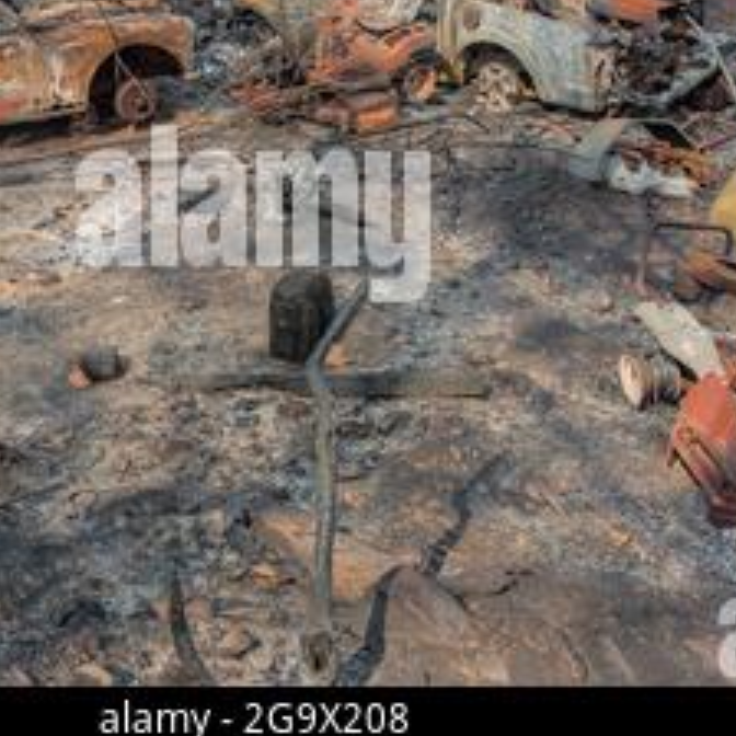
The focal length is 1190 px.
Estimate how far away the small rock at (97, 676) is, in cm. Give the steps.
Edge pixels: (72, 674), (116, 677)
Real size: about 16.0 cm
Apparent size = sqrt((116 - 72)^2 + (677 - 674)^2) = 44 px
Depth = focal length * real size / apparent size = 1190 * 16.0 / 44 = 432.7 cm
